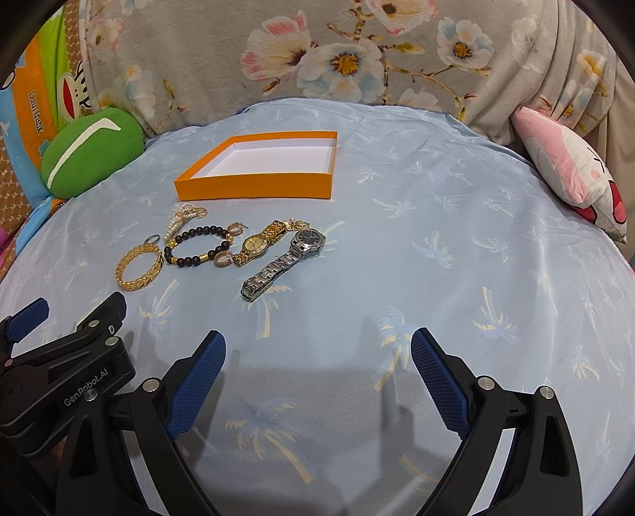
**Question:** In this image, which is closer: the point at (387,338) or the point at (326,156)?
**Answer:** the point at (387,338)

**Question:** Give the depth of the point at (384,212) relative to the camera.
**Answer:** 25.6 cm

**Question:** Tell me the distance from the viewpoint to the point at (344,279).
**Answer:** 18.8 cm

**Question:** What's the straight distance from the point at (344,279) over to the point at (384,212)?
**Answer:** 10.9 cm

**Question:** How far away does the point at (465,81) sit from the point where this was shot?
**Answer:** 42.3 cm

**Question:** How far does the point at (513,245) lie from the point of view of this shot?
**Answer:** 21.9 cm

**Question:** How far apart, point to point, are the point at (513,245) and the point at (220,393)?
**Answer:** 31.5 cm

